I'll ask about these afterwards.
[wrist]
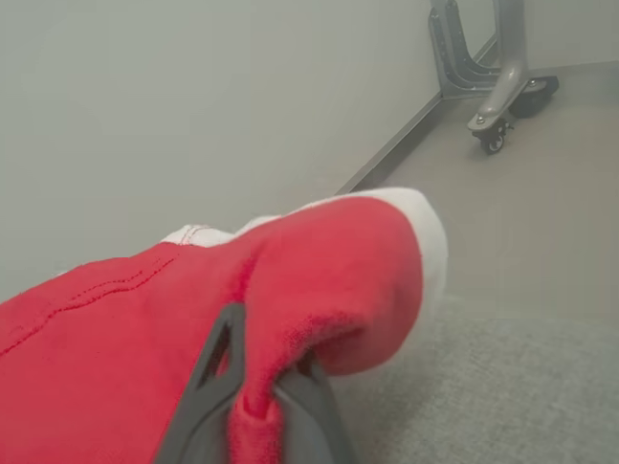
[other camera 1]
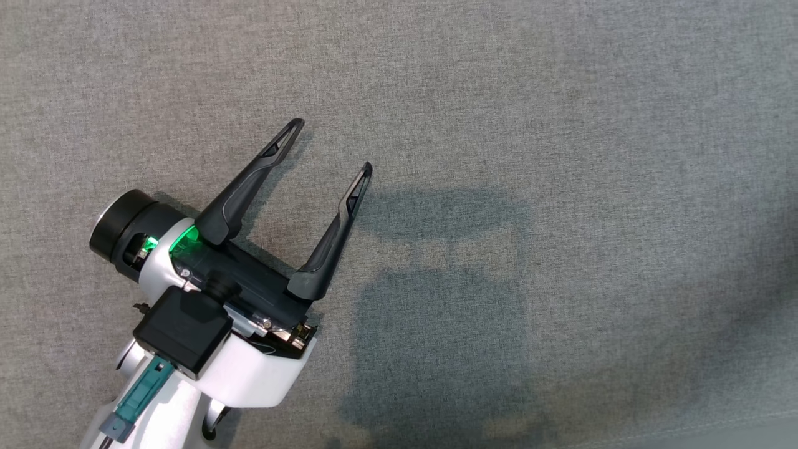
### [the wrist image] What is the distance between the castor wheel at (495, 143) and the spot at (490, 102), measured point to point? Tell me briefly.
Estimated: 74 mm.

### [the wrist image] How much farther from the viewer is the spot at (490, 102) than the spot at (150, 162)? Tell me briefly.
370 mm behind.

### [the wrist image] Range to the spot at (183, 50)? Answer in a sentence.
I'd say 582 mm.

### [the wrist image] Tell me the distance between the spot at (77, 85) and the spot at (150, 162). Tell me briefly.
roughly 120 mm

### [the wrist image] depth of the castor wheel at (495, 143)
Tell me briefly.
Roughly 950 mm from the viewpoint.

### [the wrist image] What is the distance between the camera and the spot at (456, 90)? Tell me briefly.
Close to 1021 mm.

